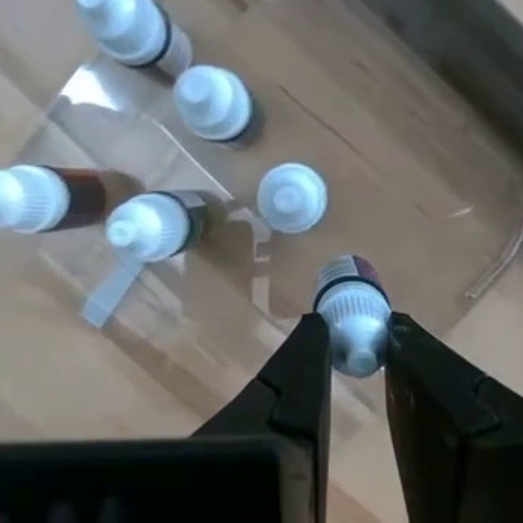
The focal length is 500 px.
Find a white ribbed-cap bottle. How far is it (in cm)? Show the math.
Pixel: (136, 32)
Opposite edges: (106, 52), (154, 4)
Span in pixels = sqrt((154 - 106)^2 + (52 - 4)^2) = 68 px
Physical span ≈ 1.6 cm
Distance = focal length * physical span / span in pixels = 500 * 1.6 / 68 = 11.8 cm
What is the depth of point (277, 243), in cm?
16.2
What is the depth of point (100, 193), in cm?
15.2
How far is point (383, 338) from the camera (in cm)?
9.9
